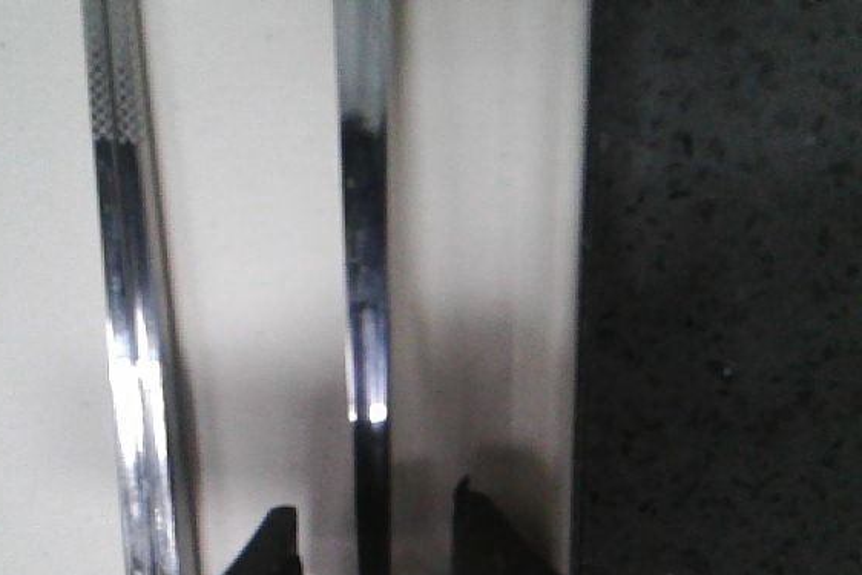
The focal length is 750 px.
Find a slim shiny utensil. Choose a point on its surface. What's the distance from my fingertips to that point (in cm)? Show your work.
Where the fingertips would meet: at (385, 557), depth ≈ 11.7 cm
Slim shiny utensil: at (158, 520), depth ≈ 13.8 cm
Ahead = object depth - fingertip depth = 13.8 - 11.7 = 2.1 cm
Right of the fingertips ≈ -4.1 cm
Down from the fingertips ≈ -0.1 cm
Total distance = sqrt(ahead^2 + right^2 + down^2) = sqrt(2.1^2 + (-4.1)^2 + (-0.1)^2) = 4.6 cm
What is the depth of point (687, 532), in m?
0.120
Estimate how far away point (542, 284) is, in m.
0.112
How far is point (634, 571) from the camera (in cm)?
12.3
